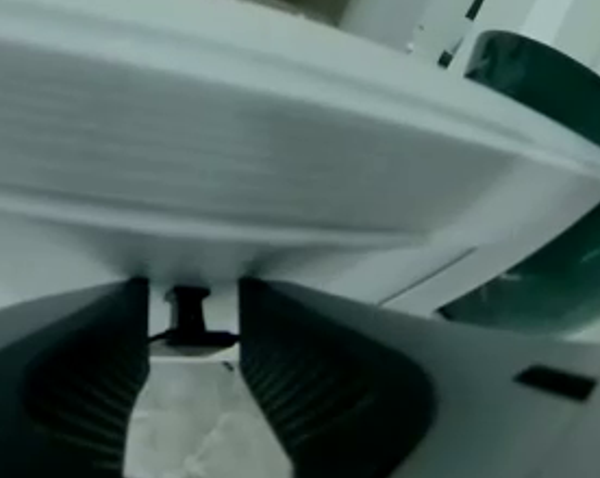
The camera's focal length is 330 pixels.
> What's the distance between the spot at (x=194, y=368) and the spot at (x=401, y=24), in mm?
584 millimeters.
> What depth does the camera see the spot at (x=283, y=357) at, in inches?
3.9 inches.
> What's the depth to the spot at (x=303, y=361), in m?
0.091 meters.
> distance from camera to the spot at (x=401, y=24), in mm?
244 millimeters.
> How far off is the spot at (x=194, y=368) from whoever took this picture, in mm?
573 millimeters.
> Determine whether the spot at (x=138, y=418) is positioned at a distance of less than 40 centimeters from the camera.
No.
